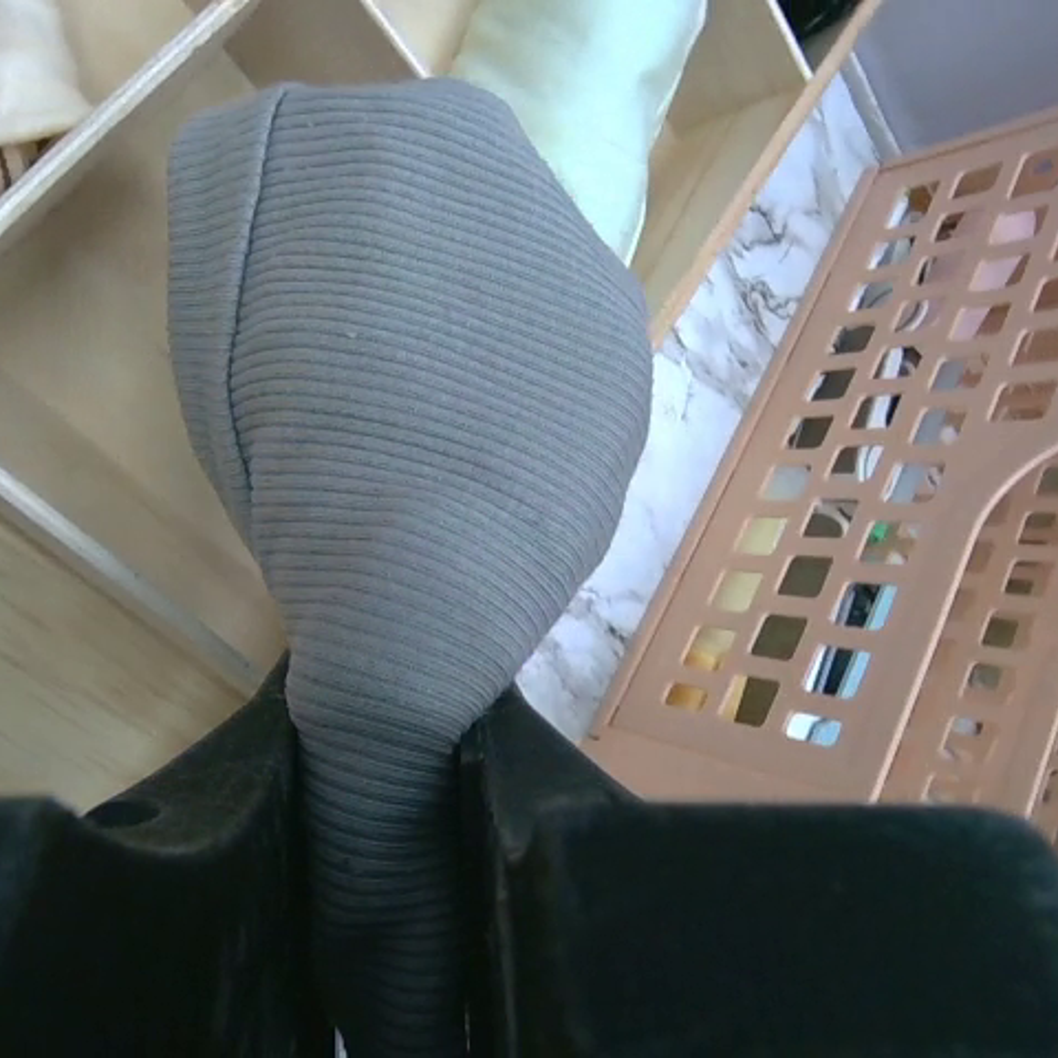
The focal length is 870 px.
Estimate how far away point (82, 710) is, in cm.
17.8
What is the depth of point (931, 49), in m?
0.328
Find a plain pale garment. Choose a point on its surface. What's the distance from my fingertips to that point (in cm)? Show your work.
Where the fingertips would meet: pixel (407, 648), depth ≈ 14.9 cm
Plain pale garment: pixel (589, 71), depth ≈ 19.6 cm
Ahead = object depth − fingertip depth = 19.6 − 14.9 = 4.7 cm
Right of the fingertips ≈ 4.0 cm
Down from the fingertips ≈ -12.6 cm
Straight-line distance = √(ahead² + right² + down²) = √(4.7² + 4.0² + (-12.6)²) = 14.0 cm
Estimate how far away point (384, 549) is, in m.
0.100
